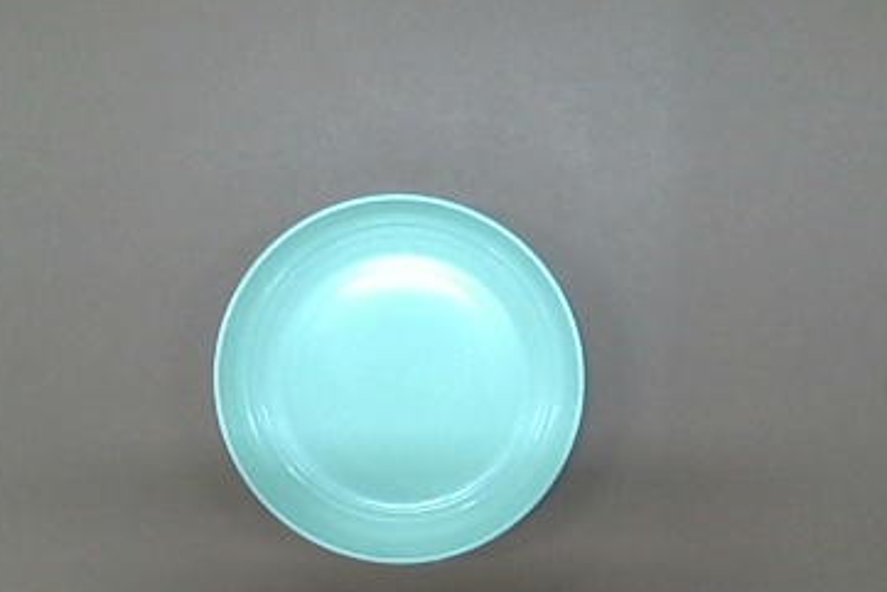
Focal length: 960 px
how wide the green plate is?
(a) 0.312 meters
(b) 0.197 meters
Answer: b
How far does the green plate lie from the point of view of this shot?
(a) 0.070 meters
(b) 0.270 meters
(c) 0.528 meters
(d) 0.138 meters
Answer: c
